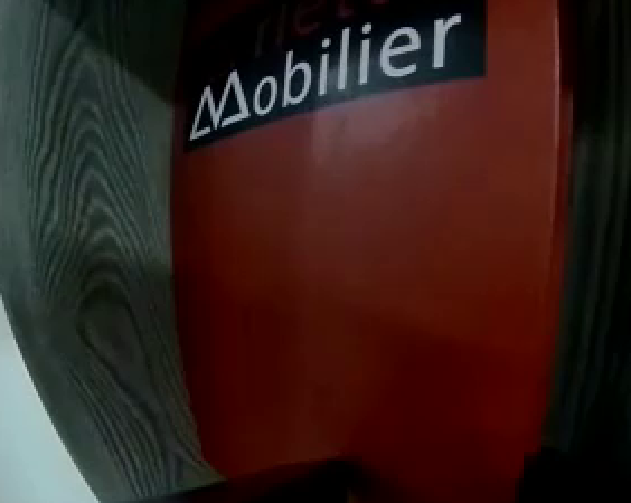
> Can you measure point (515, 457) to the red book seen at (372, 285)?
roughly 2.2in
> Given 7in, is the red book seen at (372, 285) nearer the camera than that? Yes or no?
yes
> What is the distance between the camera and point (202, 231)?
roughly 5.4in
> Could you figure out which of point (206, 97) and point (350, 340) is farther away?
point (206, 97)
> Distance of point (343, 112) from the lens?
roughly 3.6in
> Can you tell me which is farther away, point (229, 90) or point (515, 457)?
point (229, 90)
> the depth at point (562, 168)?
roughly 2.1in
